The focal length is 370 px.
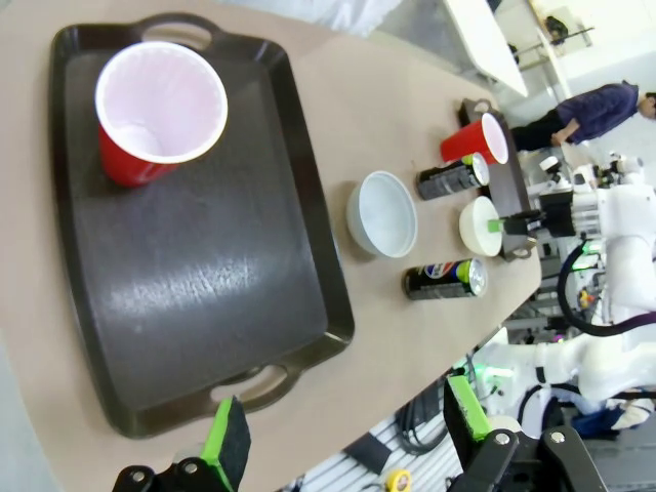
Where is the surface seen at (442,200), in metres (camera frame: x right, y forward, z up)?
(0.221, 0.644, 0.097)

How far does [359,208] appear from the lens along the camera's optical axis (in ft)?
1.49

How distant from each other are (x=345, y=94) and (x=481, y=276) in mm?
326

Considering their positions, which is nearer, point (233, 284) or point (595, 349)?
point (233, 284)

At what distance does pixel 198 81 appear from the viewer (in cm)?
25.8

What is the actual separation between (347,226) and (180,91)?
280mm

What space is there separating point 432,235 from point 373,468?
449mm

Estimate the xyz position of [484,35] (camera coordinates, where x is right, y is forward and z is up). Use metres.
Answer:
(0.644, 1.185, 0.858)

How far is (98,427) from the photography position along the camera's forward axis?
26.2 cm

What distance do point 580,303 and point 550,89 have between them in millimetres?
2151

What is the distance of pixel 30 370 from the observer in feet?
0.75

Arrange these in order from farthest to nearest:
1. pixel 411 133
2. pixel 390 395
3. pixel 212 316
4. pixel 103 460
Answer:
pixel 411 133 > pixel 390 395 > pixel 212 316 > pixel 103 460

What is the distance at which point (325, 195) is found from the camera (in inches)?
18.40

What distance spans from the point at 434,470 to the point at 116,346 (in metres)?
0.76

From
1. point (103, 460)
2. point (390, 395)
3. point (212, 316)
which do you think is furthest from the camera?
point (390, 395)

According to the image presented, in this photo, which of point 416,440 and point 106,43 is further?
point 416,440

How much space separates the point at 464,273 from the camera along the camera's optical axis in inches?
18.13

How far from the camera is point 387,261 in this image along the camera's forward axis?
20.80 inches

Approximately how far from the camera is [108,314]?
287mm

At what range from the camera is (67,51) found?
26.9 centimetres

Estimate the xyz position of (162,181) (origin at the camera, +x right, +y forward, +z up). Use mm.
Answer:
(-154, 337, 71)

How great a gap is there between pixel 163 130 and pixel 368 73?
0.39 m

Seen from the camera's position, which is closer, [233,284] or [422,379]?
[233,284]
